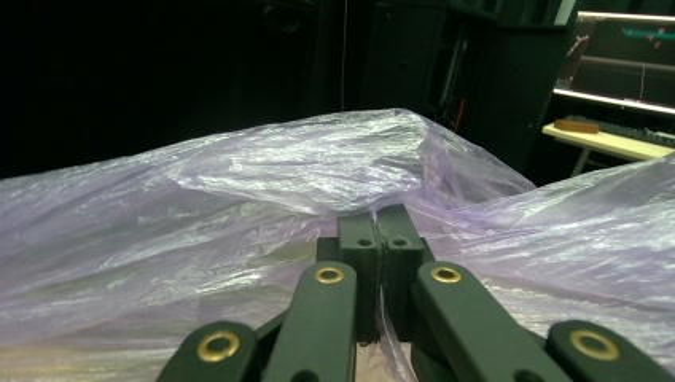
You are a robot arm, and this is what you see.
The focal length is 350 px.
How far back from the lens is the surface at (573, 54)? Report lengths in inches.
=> 59.9 inches
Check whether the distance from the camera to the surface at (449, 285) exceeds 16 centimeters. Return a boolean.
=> false
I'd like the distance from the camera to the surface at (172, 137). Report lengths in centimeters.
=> 132.2 centimeters
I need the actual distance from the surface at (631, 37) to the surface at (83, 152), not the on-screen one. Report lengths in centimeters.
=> 214.2 centimeters
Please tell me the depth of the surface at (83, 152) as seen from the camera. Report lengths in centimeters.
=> 115.1 centimeters
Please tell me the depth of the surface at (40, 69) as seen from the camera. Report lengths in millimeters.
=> 1006 millimeters
